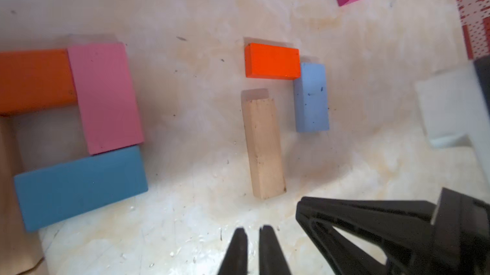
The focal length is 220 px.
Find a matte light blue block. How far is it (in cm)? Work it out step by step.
Pixel: (59, 191)
Endpoints: (75, 161), (88, 211)
Apparent span = √((88 - 75)² + (211 - 161)²) = 52 px
Actual span ≈ 2.7 cm
Distance = focal length · actual span / apparent span = 220 · 2.7 / 52 = 11.4 cm
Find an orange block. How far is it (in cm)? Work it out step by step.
Pixel: (271, 62)
Endpoints: (271, 78), (273, 45)
Apparent span = √((273 - 271)² + (78 - 45)²) = 33 px
Actual span ≈ 2.7 cm
Distance = focal length · actual span / apparent span = 220 · 2.7 / 33 = 18.0 cm
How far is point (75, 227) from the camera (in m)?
0.13
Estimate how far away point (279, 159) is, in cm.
18.1
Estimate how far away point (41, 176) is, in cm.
11.3
